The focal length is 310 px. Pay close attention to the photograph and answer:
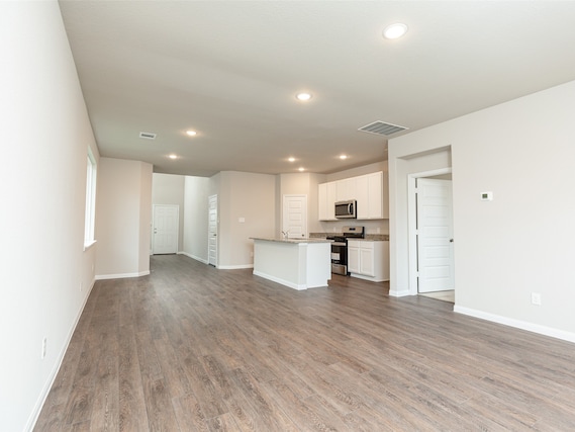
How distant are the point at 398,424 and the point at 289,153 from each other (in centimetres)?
508

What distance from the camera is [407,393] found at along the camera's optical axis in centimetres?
210

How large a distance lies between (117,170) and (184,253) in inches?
240

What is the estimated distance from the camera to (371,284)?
611cm

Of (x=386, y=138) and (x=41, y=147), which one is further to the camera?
(x=386, y=138)

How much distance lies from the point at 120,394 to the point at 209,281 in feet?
13.8

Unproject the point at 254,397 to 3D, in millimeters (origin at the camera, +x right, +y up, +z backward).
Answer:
(-222, -1210, -2075)

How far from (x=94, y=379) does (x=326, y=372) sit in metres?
1.73

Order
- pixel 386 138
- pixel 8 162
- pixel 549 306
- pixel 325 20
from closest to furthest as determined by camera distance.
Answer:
pixel 8 162 < pixel 325 20 < pixel 549 306 < pixel 386 138

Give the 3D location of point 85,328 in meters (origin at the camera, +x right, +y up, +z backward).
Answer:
(-2.22, -1.23, -3.44)

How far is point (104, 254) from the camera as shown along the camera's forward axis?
6.50m

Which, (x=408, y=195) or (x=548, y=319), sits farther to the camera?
(x=408, y=195)

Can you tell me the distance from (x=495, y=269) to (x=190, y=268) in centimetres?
684

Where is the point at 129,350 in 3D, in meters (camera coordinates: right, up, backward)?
(-1.43, -1.22, -2.84)

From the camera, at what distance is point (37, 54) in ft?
5.70

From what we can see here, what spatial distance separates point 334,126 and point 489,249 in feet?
8.61

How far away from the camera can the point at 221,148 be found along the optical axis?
5.79 meters

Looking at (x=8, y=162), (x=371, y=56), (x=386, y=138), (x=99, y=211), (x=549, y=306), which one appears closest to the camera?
(x=8, y=162)

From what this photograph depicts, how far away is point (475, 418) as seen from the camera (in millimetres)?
1827

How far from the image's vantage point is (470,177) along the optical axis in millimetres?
4003

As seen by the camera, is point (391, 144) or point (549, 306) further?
point (391, 144)

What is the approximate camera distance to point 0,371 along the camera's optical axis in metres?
1.33

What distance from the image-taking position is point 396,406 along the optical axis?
1.96 meters
